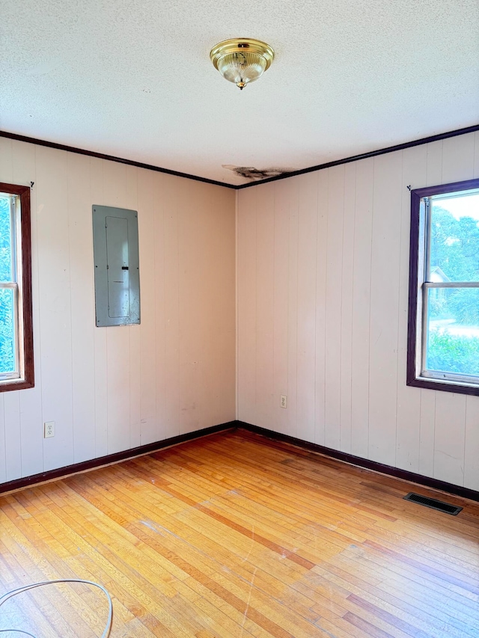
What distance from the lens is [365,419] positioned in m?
3.75

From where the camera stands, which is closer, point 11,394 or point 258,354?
point 11,394

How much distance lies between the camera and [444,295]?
10.8 feet

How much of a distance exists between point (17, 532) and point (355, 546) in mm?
2057

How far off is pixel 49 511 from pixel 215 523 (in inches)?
44.6

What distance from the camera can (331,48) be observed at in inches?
82.7

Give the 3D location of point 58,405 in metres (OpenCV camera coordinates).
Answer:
(-1.45, 0.69, 3.54)

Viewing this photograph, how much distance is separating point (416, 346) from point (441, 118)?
1.60 metres

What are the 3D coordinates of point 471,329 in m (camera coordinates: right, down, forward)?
(1.66, 0.08, 3.18)

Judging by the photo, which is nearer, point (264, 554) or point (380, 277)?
point (264, 554)

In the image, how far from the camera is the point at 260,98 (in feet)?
8.67

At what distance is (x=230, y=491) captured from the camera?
3.36 metres

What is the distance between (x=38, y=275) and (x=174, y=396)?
169 cm

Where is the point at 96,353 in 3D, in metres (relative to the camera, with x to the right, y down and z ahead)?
(-1.21, 0.29, 3.76)

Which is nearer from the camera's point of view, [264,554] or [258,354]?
[264,554]

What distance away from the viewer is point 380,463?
365cm

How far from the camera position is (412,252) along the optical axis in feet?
11.1

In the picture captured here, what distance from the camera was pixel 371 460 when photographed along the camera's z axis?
3.71 m

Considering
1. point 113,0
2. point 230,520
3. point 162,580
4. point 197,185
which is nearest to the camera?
point 113,0

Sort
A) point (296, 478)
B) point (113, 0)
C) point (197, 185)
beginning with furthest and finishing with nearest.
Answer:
point (197, 185)
point (296, 478)
point (113, 0)

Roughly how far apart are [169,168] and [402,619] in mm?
3753

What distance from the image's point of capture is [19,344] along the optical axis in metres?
3.38

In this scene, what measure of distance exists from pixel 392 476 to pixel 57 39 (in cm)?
361
